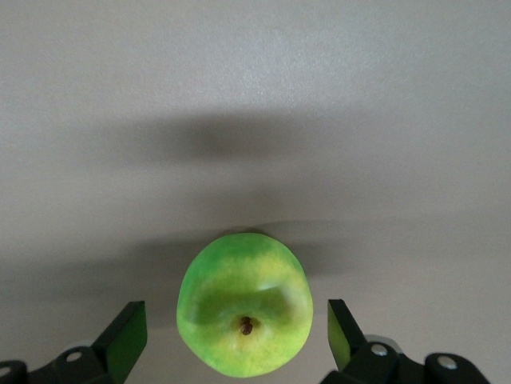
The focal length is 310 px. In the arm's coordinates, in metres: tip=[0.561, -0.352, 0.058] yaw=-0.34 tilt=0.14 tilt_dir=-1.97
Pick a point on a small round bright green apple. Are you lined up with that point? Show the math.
Small round bright green apple: pixel (244, 302)
Going straight down, the gripper lands at: (237, 305)
Offset right in the image ≈ 0.004 m
Offset up in the image ≈ 0.003 m
Image right, in the arm's axes = (cos(yaw), sin(yaw)) = (cos(-0.34), sin(-0.34)) = (0.943, -0.333)
Image up, in the arm's axes = (-sin(yaw), cos(yaw)) = (0.333, 0.943)
Move = offset right × image right + offset up × image up = 0.004 × (0.943, -0.333) + 0.003 × (0.333, 0.943) = (0.005, 0.001) m
Target = tip + move = (0.561, -0.352) + (0.005, 0.001) = (0.566, -0.351) m
Distance to move = √(0.005² + 0.001²) = 0.005 m
Lined up (within 0.02 m)? 0.005 < 0.02, so yes
